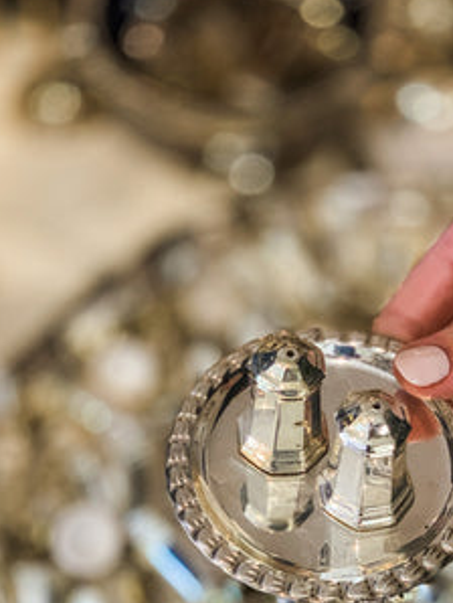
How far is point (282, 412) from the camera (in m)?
0.44
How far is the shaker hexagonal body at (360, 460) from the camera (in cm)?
43.3
